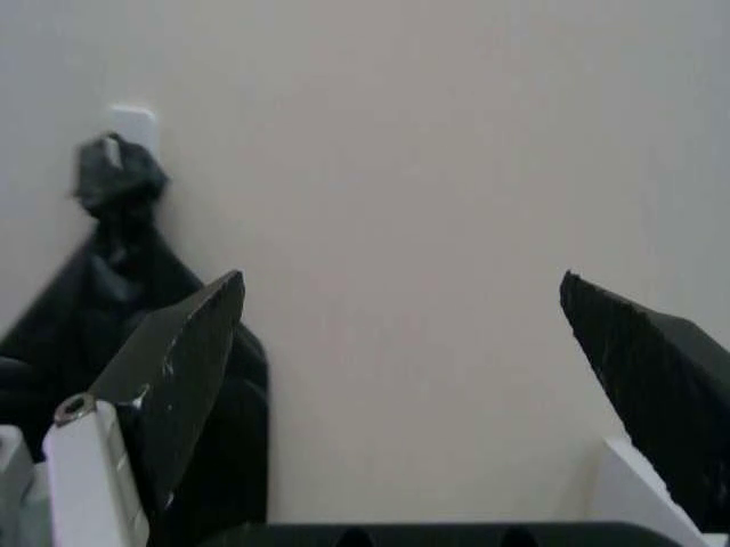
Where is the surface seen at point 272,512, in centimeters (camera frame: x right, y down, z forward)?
(-10.4, 21.1, 44.0)

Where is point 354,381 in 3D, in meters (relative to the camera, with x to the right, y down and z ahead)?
(-0.006, 0.090, 0.425)

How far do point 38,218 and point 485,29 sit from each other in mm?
501

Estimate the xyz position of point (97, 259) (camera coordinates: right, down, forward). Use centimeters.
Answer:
(-27.0, -1.3, 38.0)

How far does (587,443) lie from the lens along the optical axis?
0.44 m

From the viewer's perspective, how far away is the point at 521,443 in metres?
0.44

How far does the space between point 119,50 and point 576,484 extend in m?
0.63

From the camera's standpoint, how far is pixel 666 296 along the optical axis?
16.55 inches

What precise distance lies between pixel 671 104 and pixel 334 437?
1.520 feet

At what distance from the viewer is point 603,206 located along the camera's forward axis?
0.41m

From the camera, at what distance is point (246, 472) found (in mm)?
416

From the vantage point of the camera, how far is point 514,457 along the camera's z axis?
1.439ft

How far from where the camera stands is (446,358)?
1.390 ft

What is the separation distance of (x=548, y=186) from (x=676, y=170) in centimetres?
14.6

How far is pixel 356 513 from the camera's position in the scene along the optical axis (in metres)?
0.44

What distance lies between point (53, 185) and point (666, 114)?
0.67m

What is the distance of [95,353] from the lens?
1.287ft

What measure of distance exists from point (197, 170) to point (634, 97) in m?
0.47
